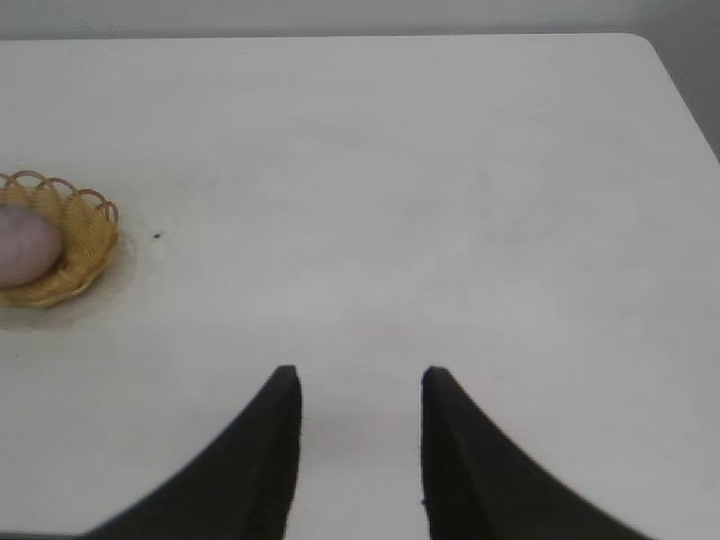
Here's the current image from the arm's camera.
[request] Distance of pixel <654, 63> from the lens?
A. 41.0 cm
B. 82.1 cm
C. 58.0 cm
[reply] C.
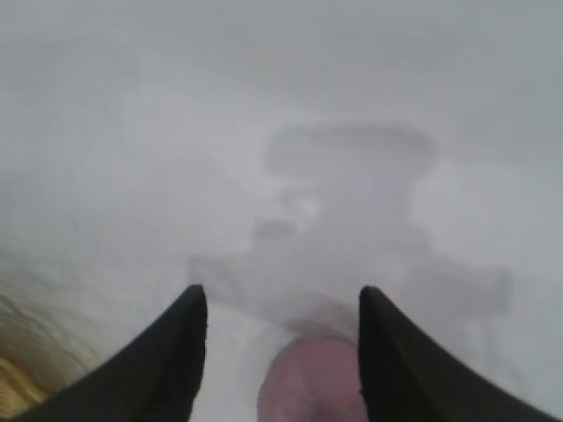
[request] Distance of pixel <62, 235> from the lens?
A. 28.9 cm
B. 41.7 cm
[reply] A.
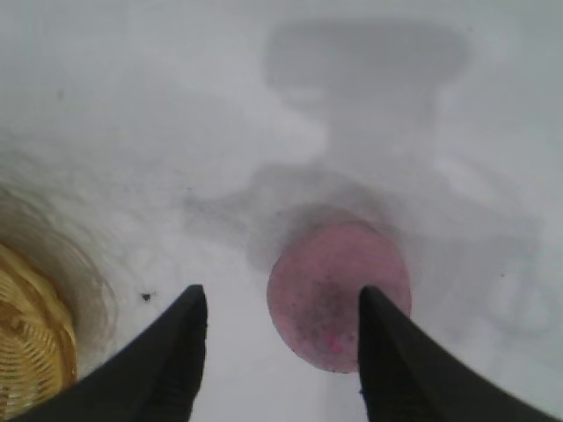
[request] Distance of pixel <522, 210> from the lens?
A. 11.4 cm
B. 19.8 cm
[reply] B.
